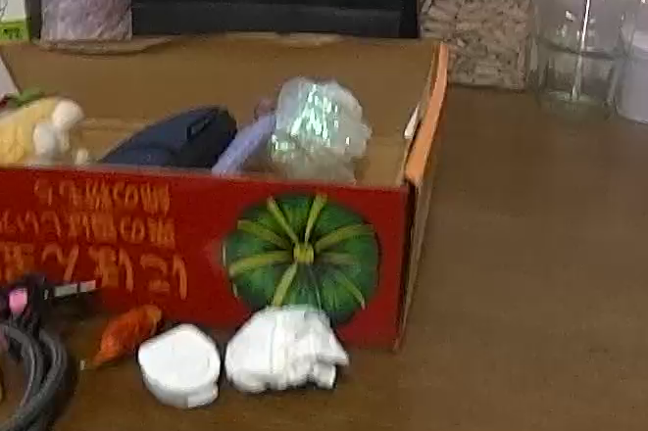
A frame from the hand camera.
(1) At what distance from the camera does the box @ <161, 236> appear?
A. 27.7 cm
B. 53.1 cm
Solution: A
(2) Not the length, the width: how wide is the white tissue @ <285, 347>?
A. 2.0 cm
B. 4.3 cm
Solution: B
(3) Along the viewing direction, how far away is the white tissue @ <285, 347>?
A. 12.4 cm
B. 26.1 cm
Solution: B
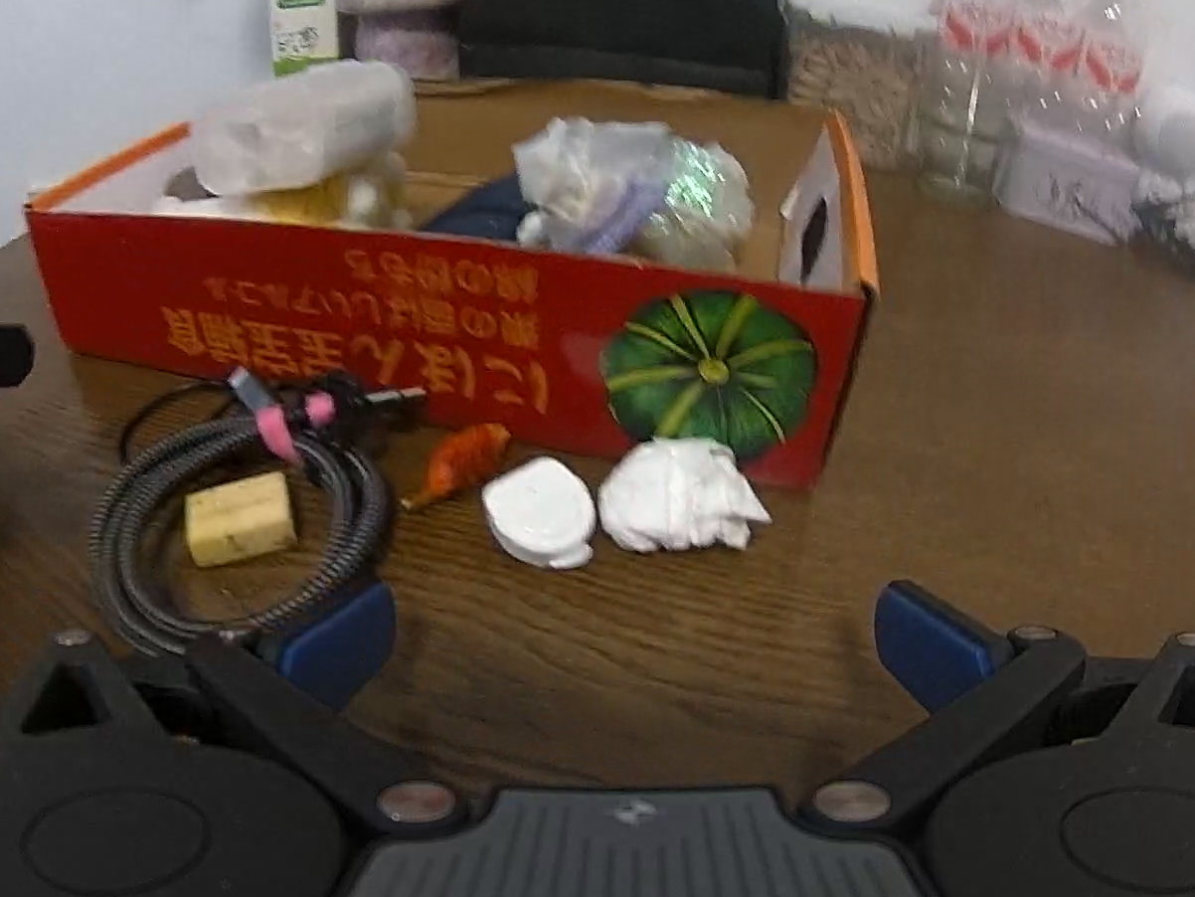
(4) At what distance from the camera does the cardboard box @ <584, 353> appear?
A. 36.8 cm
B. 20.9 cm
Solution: B
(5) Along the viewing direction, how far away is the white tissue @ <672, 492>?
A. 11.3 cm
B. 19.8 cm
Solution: B
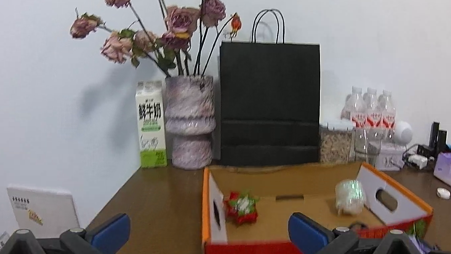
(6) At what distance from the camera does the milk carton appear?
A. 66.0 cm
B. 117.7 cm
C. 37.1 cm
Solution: A
